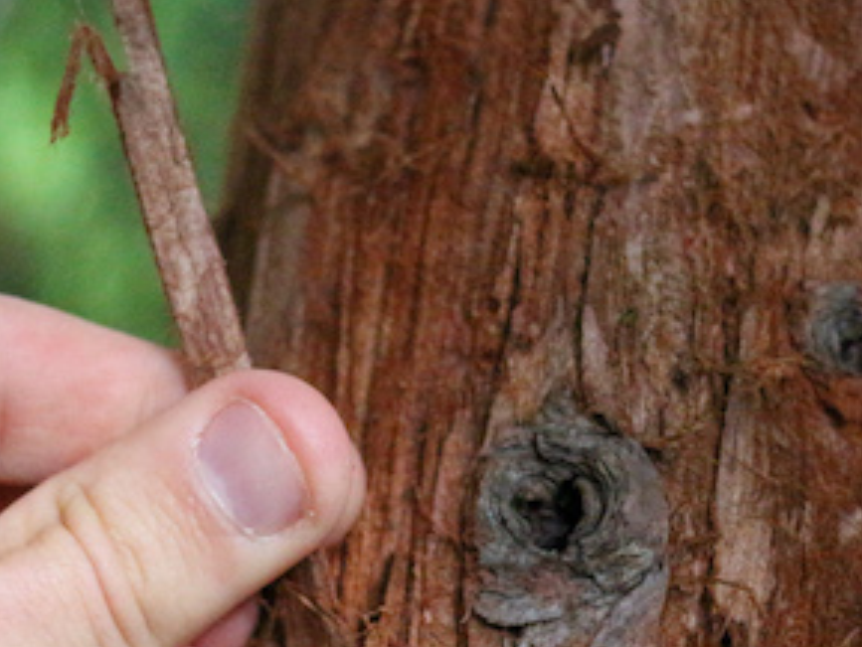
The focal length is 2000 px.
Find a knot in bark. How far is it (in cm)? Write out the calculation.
Position in the image: (565, 520)
Edges: (505, 627), (612, 430)
Size in pixels = sqrt((612 - 505)^2 + (627 - 430)^2) = 224 px
True size: about 3.2 cm
Depth = focal length * true size / size in pixels = 2000 * 3.2 / 224 = 28.6 cm
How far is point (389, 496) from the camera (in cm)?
30.0
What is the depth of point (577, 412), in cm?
29.0
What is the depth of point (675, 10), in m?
0.308
